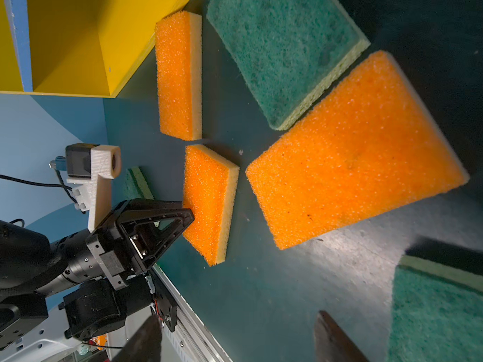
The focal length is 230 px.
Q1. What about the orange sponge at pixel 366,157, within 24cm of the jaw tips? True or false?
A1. True.

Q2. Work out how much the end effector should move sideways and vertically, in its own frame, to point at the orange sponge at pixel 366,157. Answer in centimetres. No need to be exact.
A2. right by 7 and up by 5

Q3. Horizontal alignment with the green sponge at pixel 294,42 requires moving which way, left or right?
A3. right

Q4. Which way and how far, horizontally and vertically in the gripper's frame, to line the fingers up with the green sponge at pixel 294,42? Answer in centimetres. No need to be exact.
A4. right by 4 and up by 10

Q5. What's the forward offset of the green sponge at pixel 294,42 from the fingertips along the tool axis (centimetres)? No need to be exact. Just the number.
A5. 10

